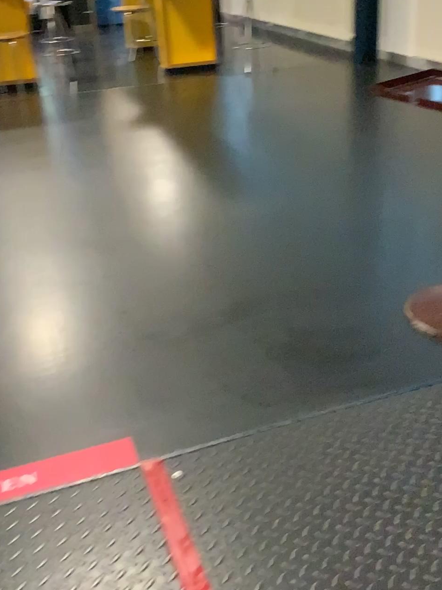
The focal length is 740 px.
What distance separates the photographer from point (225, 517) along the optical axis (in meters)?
1.52

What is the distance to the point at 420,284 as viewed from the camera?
2.36 metres

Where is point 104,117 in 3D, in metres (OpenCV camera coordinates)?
(-0.75, -1.14, 4.73)

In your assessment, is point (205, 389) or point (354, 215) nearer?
point (205, 389)

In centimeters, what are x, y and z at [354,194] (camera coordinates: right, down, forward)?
(58, -44, 317)

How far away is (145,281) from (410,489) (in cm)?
126

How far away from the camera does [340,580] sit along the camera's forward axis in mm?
1352

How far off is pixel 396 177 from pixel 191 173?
979mm

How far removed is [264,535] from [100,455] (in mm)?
455

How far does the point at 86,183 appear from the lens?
11.6 feet

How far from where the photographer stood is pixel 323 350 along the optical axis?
6.75 ft

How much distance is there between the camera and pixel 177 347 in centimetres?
213

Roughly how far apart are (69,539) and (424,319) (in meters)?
1.16

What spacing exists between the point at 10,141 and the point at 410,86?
2986 mm

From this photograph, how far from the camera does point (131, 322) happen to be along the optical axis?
227cm

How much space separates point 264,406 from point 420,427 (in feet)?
1.25

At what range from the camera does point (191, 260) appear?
2.65 m

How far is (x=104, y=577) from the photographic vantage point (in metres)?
1.41

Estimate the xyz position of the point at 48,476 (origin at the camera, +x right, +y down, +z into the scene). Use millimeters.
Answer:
(-378, 396, 1673)
